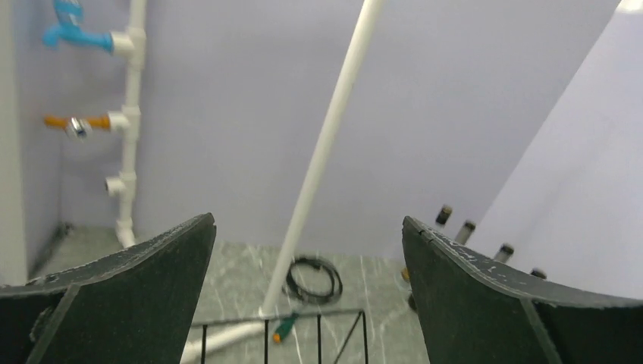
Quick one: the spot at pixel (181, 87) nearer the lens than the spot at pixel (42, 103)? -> no
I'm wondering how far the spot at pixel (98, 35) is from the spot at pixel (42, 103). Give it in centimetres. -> 15.6 cm
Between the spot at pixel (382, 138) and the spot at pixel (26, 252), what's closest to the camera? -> the spot at pixel (26, 252)
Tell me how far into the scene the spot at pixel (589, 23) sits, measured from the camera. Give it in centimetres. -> 85.6 cm
